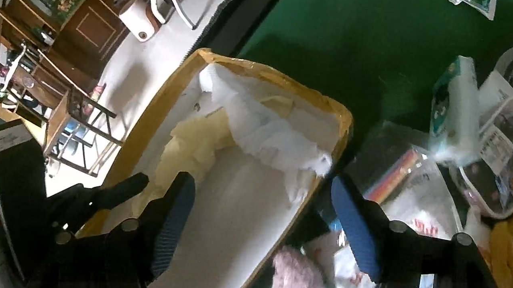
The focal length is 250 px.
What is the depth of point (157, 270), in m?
0.064
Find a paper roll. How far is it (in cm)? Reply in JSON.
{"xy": [137, 20], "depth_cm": 200.6}
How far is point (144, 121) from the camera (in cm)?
25.4
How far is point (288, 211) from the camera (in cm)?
19.8
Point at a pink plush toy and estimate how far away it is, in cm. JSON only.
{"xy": [298, 285], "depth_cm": 13.2}
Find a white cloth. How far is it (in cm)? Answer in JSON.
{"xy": [281, 132], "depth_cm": 19.4}
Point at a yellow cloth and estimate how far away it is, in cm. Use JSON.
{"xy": [193, 144], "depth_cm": 21.9}
